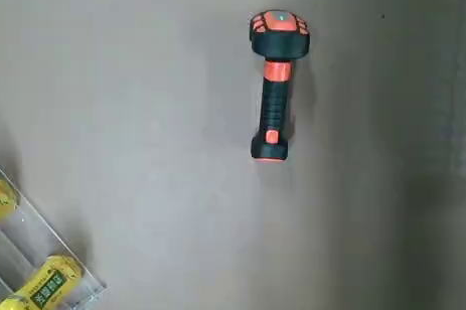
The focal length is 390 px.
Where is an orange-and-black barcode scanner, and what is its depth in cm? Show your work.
Position in the image: (278, 33)
Edges: (279, 10), (279, 160)
Size in the image = 160 − 10 = 150 px
Real size ≈ 18.9 cm
Depth = focal length × real size ÷ size in the image = 390 × 18.9 ÷ 150 = 49.1 cm
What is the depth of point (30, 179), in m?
0.613
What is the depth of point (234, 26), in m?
0.536
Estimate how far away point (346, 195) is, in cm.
58.4
